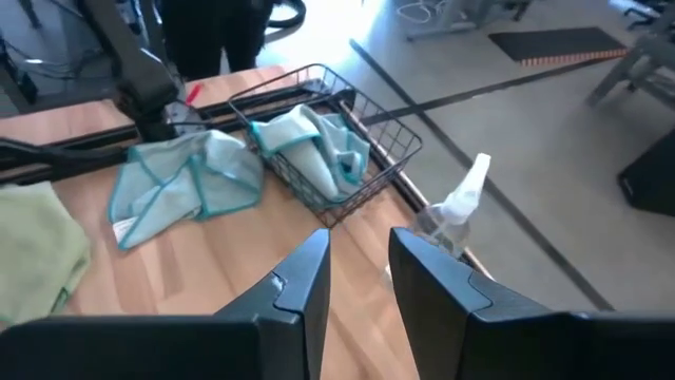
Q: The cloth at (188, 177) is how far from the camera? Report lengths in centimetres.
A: 60.1
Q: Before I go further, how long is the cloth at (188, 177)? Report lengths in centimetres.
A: 25.4
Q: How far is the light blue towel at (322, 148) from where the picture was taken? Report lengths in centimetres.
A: 58.4
